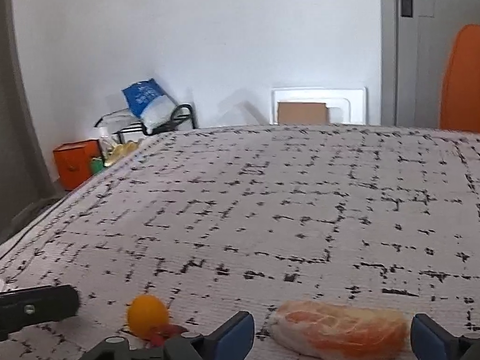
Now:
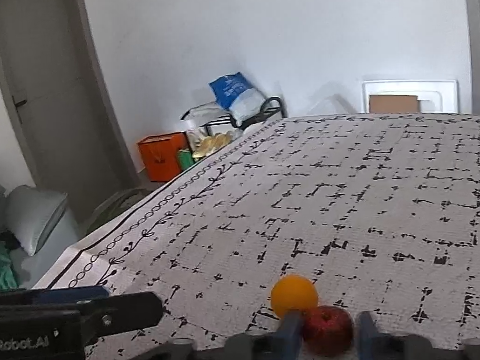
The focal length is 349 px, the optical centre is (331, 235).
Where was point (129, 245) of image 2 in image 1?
[22, 264]
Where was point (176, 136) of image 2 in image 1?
[90, 143]
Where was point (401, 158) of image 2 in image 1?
[274, 172]
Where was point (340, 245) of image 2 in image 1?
[197, 263]
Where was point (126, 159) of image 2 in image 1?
[42, 168]
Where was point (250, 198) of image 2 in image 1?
[128, 216]
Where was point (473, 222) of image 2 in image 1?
[329, 238]
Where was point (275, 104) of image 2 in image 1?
[185, 111]
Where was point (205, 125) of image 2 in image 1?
[117, 132]
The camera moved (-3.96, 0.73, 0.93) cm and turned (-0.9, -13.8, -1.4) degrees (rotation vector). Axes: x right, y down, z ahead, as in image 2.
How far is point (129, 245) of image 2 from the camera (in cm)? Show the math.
Match in image 1: (22, 264)
Lens distortion: too large to triangulate
Estimated depth ≈ 27.3 cm
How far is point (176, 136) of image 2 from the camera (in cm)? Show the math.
Match in image 1: (90, 143)
Lens distortion: too large to triangulate
Estimated depth ≈ 208.1 cm
